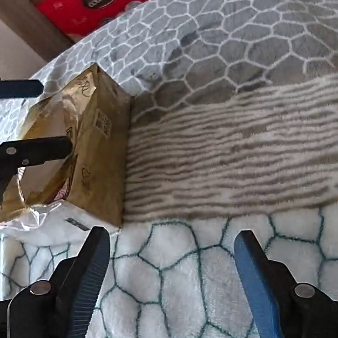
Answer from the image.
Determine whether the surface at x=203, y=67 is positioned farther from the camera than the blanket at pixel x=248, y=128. Yes
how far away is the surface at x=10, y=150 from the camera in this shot 6.5in, roughly.
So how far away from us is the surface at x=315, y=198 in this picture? Somewhere near 5.1in.
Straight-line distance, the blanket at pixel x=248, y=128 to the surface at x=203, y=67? roughly 3.2in
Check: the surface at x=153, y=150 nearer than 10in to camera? Yes
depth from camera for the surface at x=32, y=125 The camera is 9.1in from the surface at x=32, y=125.
